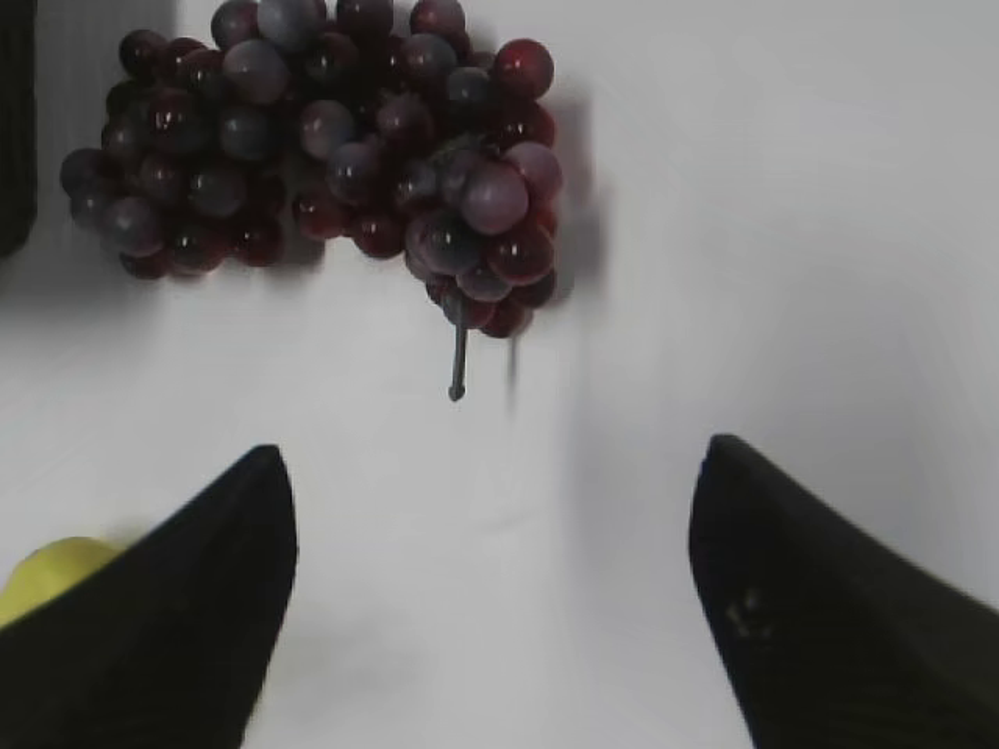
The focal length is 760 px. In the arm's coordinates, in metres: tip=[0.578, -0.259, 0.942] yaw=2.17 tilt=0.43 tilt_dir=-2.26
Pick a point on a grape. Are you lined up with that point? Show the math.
Grape: at (322, 149)
Spot straight below the gripper: (542, 411)
Gap right in the image ≈ -0.063 m
Gap up in the image ≈ 0.083 m
Image right, in the arm's axes = (cos(yaw), sin(yaw)) = (cos(2.17), sin(2.17)) = (-0.564, 0.826)
Image up, in the arm's axes = (-sin(yaw), cos(yaw)) = (-0.826, -0.564)
Move = gap right × image right + gap up × image up = -0.063 × (-0.564, 0.826) + 0.083 × (-0.826, -0.564) = (-0.033, -0.099) m
New position = tip + move = (0.578, -0.259) + (-0.033, -0.099) = (0.545, -0.358) m
Length of the move = √((-0.033)² + (-0.099)²) = 0.104 m
Lined up (within 0.02 m)? 0.104 ≥ 0.02, so no
